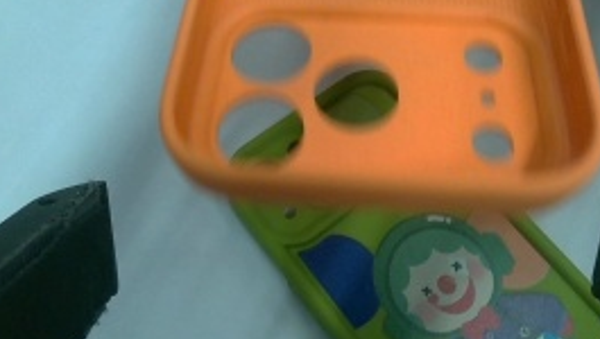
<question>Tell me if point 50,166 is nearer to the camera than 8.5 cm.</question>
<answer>no</answer>
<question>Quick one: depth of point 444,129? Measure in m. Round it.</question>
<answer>0.09 m or so.</answer>
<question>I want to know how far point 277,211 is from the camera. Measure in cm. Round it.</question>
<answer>Close to 16 cm.</answer>
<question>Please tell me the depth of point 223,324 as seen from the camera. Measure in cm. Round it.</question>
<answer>Looks like 16 cm.</answer>
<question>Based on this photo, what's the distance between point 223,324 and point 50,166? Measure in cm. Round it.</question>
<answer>Straight line: 9 cm.</answer>
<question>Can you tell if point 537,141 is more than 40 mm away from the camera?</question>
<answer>yes</answer>
